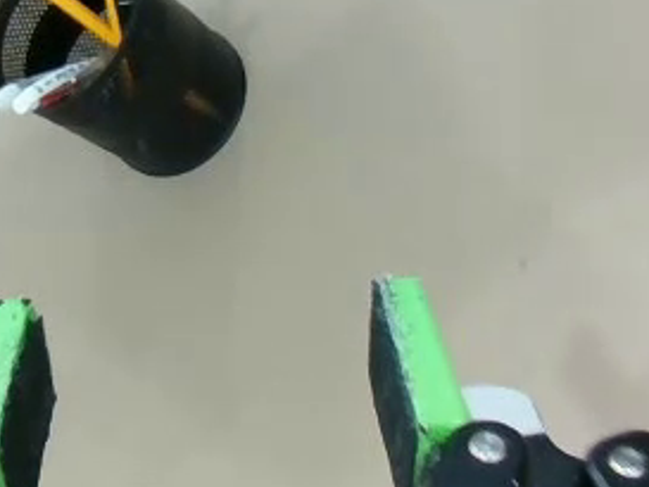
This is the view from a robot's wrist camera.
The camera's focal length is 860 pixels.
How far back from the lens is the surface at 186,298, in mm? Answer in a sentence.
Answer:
I'd say 395mm.
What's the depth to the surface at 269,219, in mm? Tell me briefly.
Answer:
Depth: 389mm.
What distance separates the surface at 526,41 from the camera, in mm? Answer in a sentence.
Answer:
I'd estimate 360mm.
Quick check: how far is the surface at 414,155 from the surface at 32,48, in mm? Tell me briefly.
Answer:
Estimated: 178mm.
